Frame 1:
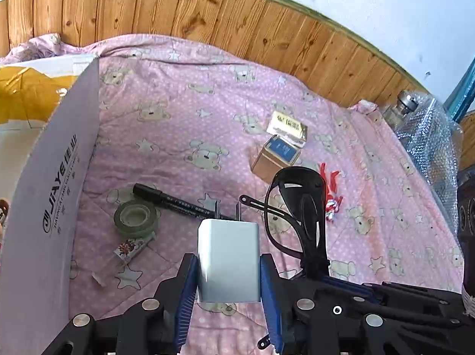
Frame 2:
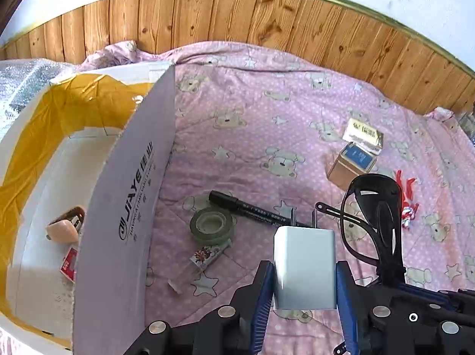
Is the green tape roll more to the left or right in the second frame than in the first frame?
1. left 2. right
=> 2
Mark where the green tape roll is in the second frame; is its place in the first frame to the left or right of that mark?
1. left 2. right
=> 1
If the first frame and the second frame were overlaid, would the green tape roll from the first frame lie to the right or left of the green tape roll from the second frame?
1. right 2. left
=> 2
